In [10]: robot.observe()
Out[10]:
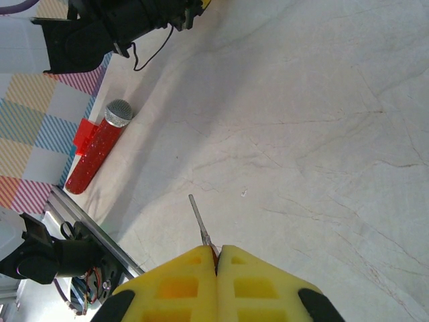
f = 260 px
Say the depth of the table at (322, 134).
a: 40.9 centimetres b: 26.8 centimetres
b
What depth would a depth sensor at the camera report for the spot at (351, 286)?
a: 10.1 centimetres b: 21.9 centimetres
b
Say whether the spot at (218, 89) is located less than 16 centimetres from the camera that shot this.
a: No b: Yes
a
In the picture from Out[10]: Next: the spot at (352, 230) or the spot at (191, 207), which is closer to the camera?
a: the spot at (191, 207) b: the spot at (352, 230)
b
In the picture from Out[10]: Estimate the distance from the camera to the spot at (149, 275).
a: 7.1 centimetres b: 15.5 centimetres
a
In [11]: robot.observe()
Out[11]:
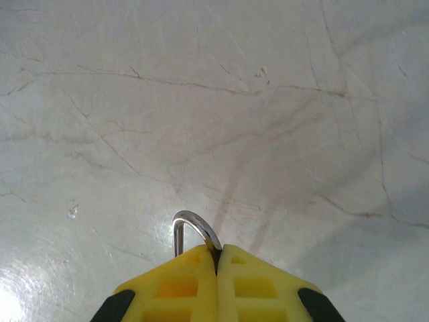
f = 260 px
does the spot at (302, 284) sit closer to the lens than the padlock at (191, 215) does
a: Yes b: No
a
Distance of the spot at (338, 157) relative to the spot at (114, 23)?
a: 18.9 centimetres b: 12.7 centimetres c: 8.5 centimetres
b
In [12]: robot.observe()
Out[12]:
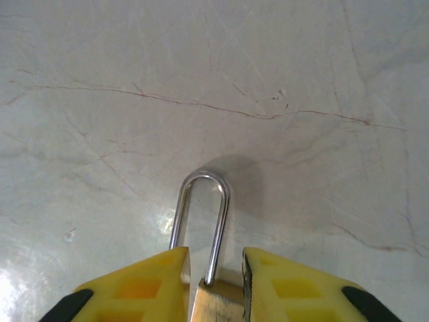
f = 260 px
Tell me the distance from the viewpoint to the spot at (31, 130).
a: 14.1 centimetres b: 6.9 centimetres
a
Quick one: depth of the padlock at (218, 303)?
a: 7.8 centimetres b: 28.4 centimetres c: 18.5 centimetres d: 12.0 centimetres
d
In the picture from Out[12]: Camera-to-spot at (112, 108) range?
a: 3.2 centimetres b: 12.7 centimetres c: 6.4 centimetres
b
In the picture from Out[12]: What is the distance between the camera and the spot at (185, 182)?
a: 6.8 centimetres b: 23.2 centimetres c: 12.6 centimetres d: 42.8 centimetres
c
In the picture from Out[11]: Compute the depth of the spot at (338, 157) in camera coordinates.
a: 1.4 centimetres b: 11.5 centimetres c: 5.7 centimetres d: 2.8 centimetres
b
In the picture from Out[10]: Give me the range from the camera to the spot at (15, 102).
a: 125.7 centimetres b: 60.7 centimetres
b
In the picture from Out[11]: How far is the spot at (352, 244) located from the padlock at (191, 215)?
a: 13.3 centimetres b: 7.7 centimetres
b
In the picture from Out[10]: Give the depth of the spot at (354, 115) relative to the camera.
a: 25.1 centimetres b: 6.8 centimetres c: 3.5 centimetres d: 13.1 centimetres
a
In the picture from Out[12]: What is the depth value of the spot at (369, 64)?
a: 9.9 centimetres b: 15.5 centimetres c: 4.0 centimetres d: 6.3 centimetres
a
